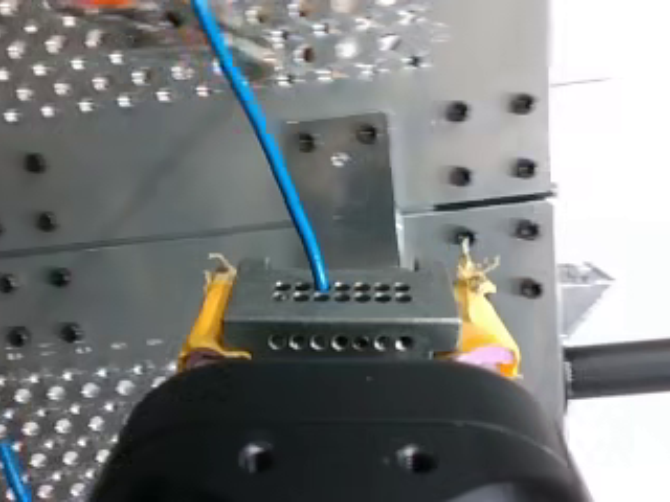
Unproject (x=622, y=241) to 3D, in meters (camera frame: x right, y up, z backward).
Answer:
(0.156, 0.005, -0.339)

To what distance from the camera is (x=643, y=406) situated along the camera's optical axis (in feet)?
1.221

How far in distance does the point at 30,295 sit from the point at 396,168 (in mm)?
209

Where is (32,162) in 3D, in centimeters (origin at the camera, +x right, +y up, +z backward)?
(-15.6, 4.6, -32.6)

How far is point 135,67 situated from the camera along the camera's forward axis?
312mm

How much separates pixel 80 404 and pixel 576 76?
0.318 meters

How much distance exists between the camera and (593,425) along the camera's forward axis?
14.80 inches

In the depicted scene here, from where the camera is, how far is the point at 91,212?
33.0 centimetres

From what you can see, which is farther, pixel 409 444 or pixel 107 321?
pixel 107 321

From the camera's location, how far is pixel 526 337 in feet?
1.056

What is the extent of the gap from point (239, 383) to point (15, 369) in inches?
12.52

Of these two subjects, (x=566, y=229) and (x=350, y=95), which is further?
(x=566, y=229)

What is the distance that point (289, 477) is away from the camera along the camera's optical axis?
0.231 feet

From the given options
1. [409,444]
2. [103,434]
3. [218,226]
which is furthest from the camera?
[103,434]

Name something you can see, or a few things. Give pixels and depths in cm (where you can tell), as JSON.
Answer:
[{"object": "blue cable", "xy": [264, 137]}, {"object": "dark connector", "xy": [338, 308], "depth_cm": 11.6}]

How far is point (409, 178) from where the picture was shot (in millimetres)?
312

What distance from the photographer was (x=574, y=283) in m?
0.327

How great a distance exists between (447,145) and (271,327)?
0.705ft
